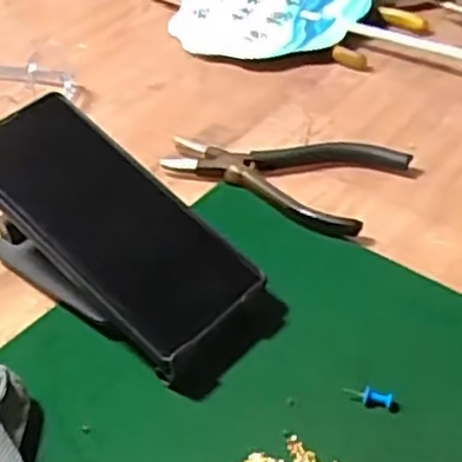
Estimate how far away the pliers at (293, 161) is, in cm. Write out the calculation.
Edge pixels: (174, 139), (410, 172)
Real size across the view: about 15.1 cm
Apparent size = sqrt((410 - 174)^2 + (172 - 139)^2) = 238 px
Focal length: about 780 px
Distance = focal length * real size / apparent size = 780 * 15.1 / 238 = 49.5 cm
